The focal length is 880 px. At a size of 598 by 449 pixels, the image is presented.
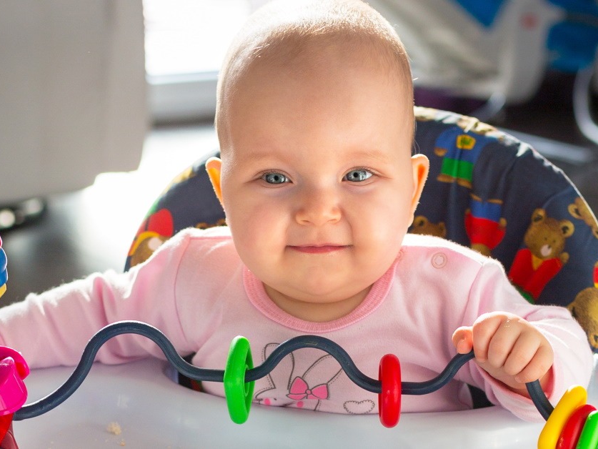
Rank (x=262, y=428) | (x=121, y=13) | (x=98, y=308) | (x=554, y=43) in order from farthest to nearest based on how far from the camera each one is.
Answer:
(x=554, y=43) → (x=121, y=13) → (x=98, y=308) → (x=262, y=428)

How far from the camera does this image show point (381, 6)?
10.1 feet

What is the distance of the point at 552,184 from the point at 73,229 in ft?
5.44

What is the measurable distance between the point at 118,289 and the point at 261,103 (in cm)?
25

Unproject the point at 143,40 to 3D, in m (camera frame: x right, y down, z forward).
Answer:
(-0.36, -0.43, 2.07)

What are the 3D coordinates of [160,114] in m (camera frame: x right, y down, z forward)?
(-0.57, -0.45, 3.61)

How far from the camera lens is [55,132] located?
6.90ft

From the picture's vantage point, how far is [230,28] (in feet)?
13.0

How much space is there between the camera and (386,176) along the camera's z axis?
725mm

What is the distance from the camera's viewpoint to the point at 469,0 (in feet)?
9.94

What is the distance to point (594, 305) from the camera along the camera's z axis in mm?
841

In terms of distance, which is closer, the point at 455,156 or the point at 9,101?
the point at 455,156

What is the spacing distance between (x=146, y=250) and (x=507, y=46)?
235 centimetres

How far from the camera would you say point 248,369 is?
1.91 ft

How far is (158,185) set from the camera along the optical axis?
2.76 meters

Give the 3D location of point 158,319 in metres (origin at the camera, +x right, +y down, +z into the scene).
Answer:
(-0.13, 0.09, 0.83)

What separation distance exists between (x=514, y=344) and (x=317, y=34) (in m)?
0.28

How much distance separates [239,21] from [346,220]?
341 cm

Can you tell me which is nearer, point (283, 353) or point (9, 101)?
point (283, 353)

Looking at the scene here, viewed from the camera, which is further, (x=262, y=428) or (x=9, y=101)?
(x=9, y=101)

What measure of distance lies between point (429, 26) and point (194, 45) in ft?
4.19

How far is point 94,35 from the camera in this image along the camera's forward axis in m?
2.03

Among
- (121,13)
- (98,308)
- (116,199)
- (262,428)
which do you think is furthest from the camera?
(116,199)
